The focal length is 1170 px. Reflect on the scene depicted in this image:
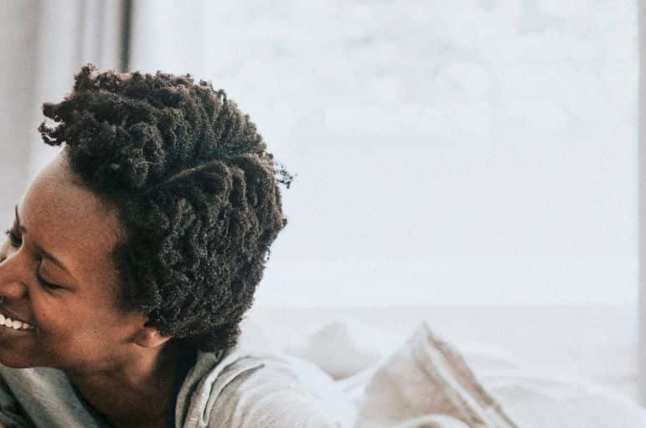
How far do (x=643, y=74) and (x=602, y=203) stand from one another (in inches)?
18.8

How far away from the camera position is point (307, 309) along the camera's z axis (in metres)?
3.20

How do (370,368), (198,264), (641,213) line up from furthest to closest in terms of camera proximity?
1. (641,213)
2. (370,368)
3. (198,264)

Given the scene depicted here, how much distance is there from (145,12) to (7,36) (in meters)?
0.44

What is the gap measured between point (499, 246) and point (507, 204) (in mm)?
120

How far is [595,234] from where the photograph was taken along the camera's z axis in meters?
3.37

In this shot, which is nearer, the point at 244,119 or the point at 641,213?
the point at 244,119

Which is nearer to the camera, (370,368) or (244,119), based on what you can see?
(244,119)

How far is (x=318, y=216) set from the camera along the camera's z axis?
3386 millimetres

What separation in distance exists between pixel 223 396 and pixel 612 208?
7.03ft

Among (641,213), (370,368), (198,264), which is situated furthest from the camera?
(641,213)

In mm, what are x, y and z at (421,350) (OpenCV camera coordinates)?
(177, 246, 2108)

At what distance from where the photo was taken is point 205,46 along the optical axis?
344cm

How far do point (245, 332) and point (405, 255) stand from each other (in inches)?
65.3

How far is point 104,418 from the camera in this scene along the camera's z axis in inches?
62.3

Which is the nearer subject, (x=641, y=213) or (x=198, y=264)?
(x=198, y=264)

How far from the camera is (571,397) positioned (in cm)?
216

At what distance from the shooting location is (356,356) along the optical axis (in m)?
2.49

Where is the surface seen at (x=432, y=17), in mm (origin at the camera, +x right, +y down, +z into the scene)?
(311, -563, 3433)

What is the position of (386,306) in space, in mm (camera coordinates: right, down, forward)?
(174, 254, 3215)

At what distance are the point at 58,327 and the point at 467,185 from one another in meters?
2.09

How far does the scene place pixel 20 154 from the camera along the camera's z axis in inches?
122

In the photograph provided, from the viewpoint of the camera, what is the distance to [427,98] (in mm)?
3416
